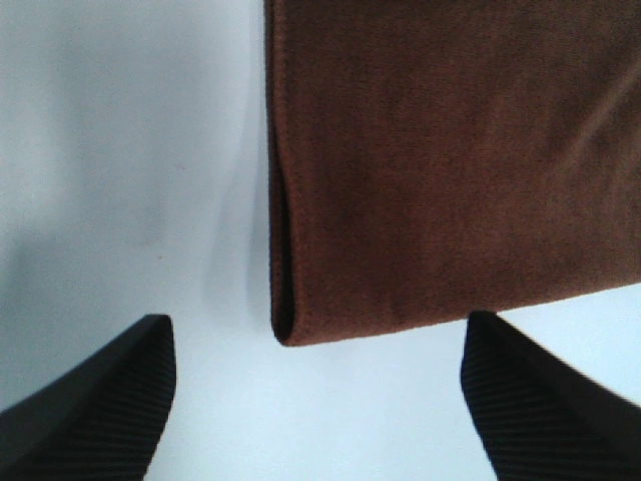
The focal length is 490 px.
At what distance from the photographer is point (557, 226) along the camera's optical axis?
24.8 cm

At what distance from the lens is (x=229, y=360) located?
18.4cm

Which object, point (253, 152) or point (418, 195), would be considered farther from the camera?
point (418, 195)

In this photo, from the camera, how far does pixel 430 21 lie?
0.664ft

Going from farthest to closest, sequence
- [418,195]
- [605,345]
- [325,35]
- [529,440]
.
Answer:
1. [605,345]
2. [418,195]
3. [325,35]
4. [529,440]

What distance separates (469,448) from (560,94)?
0.575 ft

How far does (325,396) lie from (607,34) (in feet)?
0.720

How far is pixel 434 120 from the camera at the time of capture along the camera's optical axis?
209 mm

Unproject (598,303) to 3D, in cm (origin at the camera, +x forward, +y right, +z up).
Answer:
(27.0, 15.1, -4.6)

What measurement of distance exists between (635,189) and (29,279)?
286 mm

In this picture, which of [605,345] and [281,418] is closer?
[281,418]

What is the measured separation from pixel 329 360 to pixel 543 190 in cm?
13.2

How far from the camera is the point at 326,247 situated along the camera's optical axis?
0.638ft

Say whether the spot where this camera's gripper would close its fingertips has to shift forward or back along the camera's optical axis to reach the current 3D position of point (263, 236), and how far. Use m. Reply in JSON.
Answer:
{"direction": "forward", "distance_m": 0.063}

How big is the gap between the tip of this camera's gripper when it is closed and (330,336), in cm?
7.3

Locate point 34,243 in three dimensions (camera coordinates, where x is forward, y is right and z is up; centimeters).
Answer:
(15.3, -8.7, -0.7)

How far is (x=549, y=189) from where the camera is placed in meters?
0.242

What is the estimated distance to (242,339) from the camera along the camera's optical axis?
18.5cm

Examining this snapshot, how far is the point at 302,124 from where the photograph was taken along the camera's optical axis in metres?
0.184

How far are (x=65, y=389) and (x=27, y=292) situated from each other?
0.281ft

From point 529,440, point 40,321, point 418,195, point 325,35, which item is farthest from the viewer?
point 418,195

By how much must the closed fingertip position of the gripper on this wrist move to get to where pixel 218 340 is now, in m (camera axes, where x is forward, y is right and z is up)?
(0.061, -0.036, -0.013)

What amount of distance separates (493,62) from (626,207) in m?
0.119

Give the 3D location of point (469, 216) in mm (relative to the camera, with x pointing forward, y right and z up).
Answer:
(223, 68, 1)

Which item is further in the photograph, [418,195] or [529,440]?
[418,195]

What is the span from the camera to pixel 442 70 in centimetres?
20.8

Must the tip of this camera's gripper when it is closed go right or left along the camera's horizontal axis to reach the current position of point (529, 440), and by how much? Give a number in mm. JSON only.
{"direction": "right", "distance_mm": 38}
